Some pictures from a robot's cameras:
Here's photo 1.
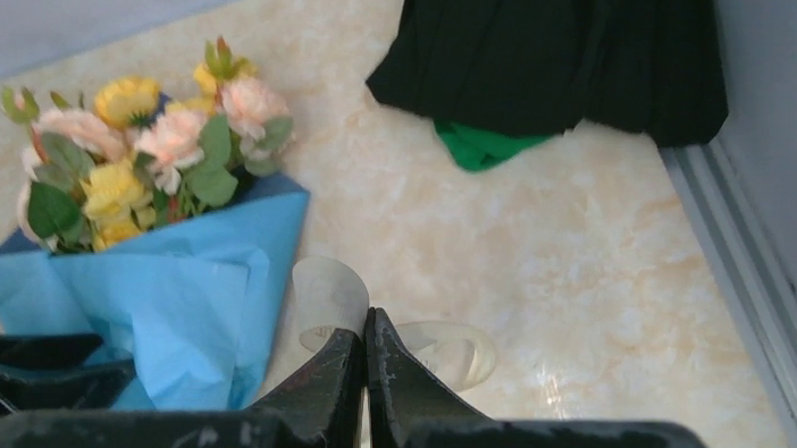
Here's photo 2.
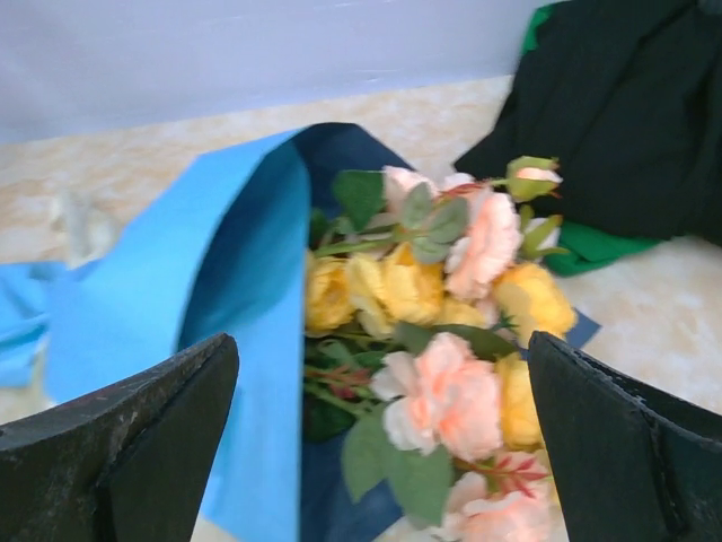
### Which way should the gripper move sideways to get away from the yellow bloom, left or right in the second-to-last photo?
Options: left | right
right

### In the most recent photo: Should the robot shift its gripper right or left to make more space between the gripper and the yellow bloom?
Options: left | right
left

